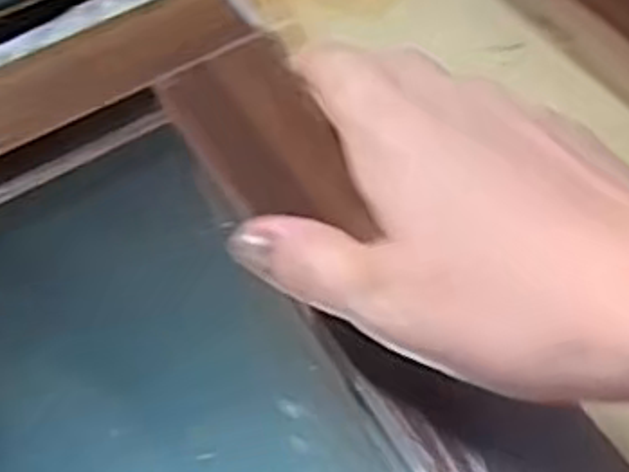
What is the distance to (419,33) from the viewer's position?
2.401 ft

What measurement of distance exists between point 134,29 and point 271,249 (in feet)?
0.56

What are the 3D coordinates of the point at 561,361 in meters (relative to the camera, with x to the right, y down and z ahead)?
(0.054, 0.027, 0.227)

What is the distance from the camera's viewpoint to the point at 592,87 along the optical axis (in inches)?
26.78

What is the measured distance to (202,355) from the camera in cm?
54.5

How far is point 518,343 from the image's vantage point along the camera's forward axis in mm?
231

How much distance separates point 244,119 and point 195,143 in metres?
0.02

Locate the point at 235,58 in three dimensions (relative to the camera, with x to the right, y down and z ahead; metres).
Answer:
(-0.030, -0.066, 0.384)

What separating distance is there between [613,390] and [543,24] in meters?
0.56

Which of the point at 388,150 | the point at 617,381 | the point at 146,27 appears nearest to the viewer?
the point at 617,381

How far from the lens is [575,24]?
0.74 meters

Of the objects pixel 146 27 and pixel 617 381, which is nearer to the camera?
pixel 617 381

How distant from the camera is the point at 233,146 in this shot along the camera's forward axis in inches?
14.26

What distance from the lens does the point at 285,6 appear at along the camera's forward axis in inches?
29.55

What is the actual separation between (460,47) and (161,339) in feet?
1.05

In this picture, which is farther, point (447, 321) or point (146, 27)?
point (146, 27)

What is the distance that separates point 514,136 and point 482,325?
0.05 meters

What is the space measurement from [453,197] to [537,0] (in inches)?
22.27

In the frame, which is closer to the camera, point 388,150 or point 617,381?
point 617,381

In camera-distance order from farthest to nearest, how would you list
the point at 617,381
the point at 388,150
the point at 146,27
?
the point at 146,27
the point at 388,150
the point at 617,381

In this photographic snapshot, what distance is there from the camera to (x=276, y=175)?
35.1 cm

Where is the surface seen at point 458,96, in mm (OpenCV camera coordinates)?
(39, -38, 275)

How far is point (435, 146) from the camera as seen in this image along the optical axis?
0.836 ft
